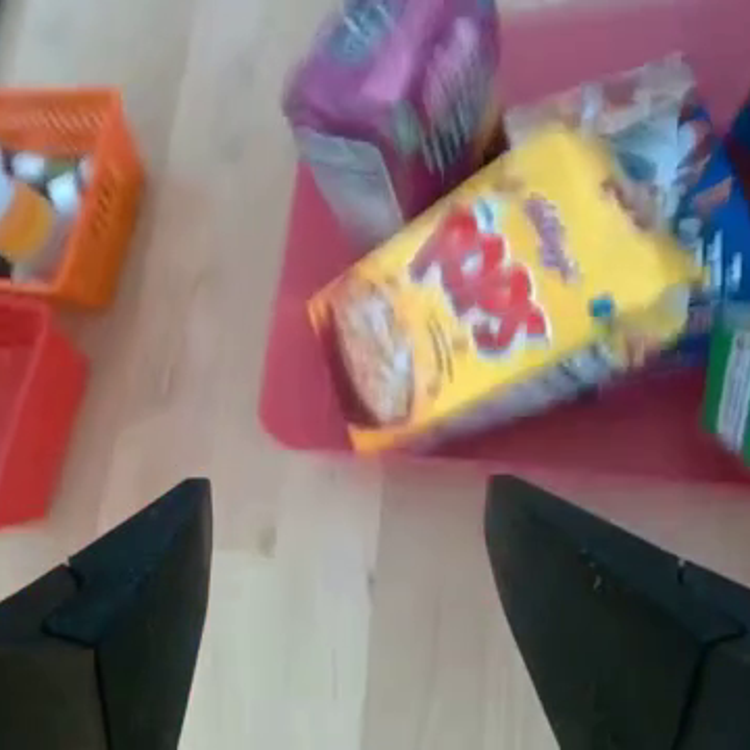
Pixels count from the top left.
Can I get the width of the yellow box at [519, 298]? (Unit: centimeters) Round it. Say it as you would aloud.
eight centimetres

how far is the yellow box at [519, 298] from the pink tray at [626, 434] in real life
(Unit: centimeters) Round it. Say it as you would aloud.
nine centimetres

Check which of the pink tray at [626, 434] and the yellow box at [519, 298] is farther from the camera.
the pink tray

